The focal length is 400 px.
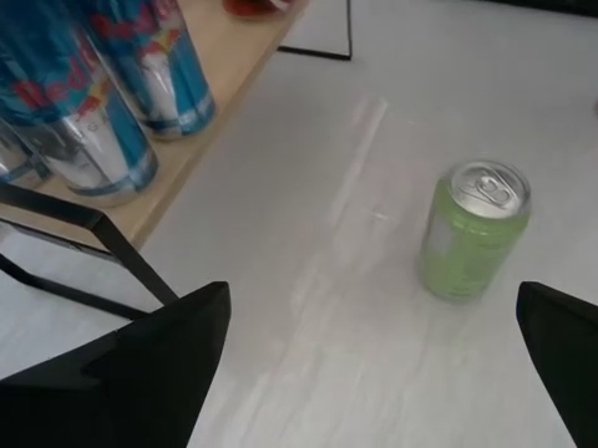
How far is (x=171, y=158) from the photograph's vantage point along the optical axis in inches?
10.32

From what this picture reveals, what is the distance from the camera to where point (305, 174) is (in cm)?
43.5

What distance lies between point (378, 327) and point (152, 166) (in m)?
0.21

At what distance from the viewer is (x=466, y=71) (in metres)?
0.49

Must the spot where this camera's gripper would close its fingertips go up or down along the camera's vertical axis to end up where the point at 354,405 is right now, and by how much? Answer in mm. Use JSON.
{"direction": "down", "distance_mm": 119}

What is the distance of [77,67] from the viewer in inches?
7.28

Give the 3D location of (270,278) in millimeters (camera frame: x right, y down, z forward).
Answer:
(-25, 50, 373)

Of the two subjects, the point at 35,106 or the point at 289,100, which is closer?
the point at 35,106

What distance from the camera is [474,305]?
33.4 cm

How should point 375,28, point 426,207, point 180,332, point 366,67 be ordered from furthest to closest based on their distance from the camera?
point 375,28 > point 366,67 > point 426,207 > point 180,332

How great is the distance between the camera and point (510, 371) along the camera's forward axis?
30.2 centimetres

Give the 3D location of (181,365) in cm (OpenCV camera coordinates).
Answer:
(-2.3, 2.8, 8.2)

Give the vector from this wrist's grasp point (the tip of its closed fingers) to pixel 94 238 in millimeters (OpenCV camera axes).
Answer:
(-123, -13, 106)

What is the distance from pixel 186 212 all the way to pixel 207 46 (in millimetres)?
170

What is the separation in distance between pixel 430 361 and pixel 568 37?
481 mm

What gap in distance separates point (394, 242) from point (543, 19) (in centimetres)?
42.4

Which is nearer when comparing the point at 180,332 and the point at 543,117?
the point at 180,332

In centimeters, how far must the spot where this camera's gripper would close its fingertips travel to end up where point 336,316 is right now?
24.4

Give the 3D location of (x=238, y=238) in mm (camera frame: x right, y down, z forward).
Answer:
(-58, 14, 401)

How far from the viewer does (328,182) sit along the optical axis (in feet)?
1.40

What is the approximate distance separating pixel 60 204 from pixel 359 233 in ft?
0.82

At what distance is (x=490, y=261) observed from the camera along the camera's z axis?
0.925 feet

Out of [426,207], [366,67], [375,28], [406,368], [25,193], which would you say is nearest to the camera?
[25,193]

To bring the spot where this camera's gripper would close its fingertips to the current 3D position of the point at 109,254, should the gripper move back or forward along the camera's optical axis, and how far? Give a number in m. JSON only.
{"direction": "forward", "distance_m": 0.115}

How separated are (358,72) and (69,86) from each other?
1.310ft

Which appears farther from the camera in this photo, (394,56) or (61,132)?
(394,56)

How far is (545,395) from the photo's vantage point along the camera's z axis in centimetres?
28.9
